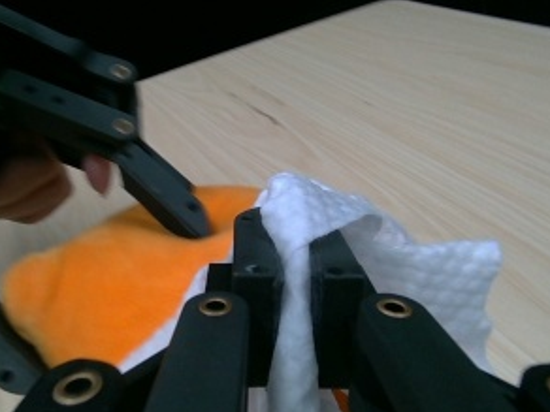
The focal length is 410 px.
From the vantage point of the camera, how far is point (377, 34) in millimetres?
510

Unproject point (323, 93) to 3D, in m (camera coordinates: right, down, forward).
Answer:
(0.045, -0.109, 0.403)

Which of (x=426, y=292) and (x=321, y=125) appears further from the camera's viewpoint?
(x=321, y=125)

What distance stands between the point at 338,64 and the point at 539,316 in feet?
1.071

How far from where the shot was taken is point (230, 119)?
378 millimetres

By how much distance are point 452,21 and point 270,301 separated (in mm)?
548

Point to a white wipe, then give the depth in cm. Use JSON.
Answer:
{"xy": [405, 268], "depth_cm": 10.3}

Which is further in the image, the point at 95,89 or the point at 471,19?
the point at 471,19

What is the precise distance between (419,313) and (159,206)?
7.1cm

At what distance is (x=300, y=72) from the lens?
44.5 cm

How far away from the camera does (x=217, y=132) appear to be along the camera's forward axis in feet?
1.187

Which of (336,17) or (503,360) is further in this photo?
(336,17)

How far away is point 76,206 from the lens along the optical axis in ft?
0.973

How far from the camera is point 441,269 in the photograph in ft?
0.341

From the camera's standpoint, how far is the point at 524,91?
0.370m

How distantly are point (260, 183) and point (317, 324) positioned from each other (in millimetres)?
224

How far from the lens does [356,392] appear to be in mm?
70

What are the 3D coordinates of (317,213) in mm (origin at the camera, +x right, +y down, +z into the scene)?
(9, 2, 94)
